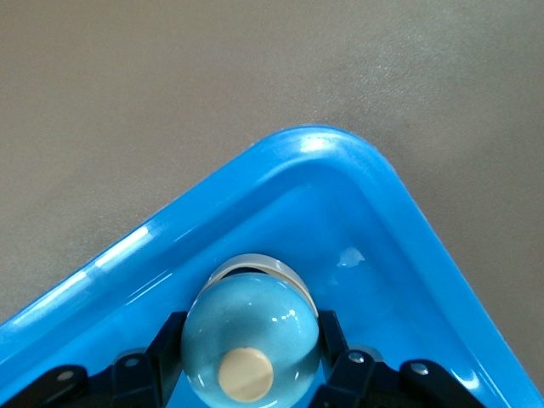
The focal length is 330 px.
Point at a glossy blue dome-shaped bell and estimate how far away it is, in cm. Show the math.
Position in the image: (250, 337)
Endpoints: (182, 340), (318, 340)
Apparent span = 318 − 182 = 136 px
Actual span ≈ 5.3 cm
Depth = focal length × actual span / apparent span = 330 × 5.3 / 136 = 12.9 cm
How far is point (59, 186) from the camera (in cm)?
16.1
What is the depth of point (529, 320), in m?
0.164
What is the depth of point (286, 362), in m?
0.121
